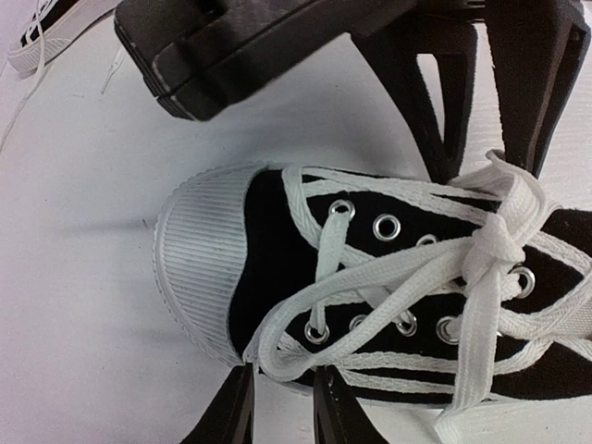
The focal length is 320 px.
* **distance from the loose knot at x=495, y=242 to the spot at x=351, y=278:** 4.4 centimeters
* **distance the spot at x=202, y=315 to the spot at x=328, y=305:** 4.8 centimeters
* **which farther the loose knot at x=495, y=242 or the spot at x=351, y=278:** The spot at x=351, y=278
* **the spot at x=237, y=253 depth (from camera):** 11.3 centimeters
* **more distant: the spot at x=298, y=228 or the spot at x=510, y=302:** The spot at x=298, y=228
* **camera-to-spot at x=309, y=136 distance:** 16.3 centimeters
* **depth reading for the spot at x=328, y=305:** 9.7 centimeters
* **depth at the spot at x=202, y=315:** 11.0 centimeters
